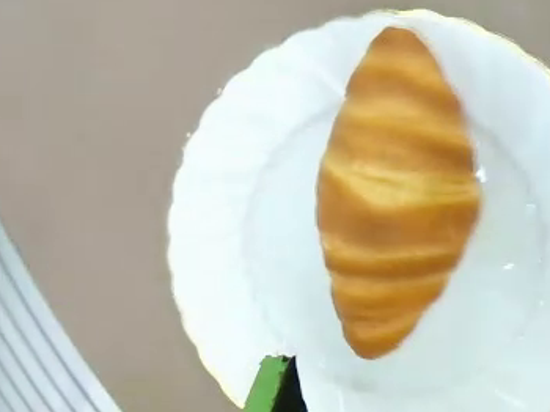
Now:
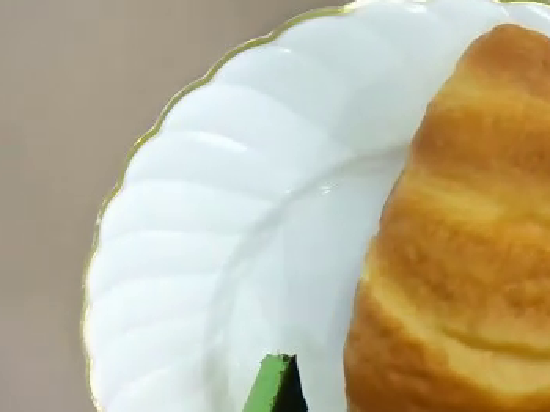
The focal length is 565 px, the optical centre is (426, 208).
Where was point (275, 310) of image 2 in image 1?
[278, 197]
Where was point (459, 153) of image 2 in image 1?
[361, 87]
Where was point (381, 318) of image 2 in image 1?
[322, 170]
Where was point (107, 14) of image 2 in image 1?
[187, 33]
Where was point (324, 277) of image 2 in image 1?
[307, 177]
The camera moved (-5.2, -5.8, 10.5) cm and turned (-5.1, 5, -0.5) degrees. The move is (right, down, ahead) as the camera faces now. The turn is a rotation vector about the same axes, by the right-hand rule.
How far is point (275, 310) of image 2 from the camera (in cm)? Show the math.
Same point in image 1: (278, 197)
Lens distortion: small
Corrected for the turn = (278, 197) rotated by (5.1, -5, 0.5) degrees = (223, 144)
Parallax in y = 144 - 310 = -166 px
Pixels from centre = 144 - 208 = -64 px
Depth = (focal length * move down - pixels from centre * move ahead) / parallax = (565 * (-5.8) - (-64) * 10.5) / (-166) = (-3277 - (-672)) / (-166) = -2605 / (-166) = 15.7 cm
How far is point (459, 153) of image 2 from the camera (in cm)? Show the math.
Same point in image 1: (361, 87)
Lens distortion: small
Corrected for the turn = (361, 87) rotated by (5.1, -5, 0.5) degrees = (310, 30)
Parallax in x = 310 - 459 = -149 px
Pixels from centre = 310 - 426 = -116 px
Depth = (focal length * move right - pixels from centre * move ahead) / parallax = (565 * (-5.2) - (-116) * 10.5) / (-149) = (-2938 - (-1218)) / (-149) = -1720 / (-149) = 11.5 cm
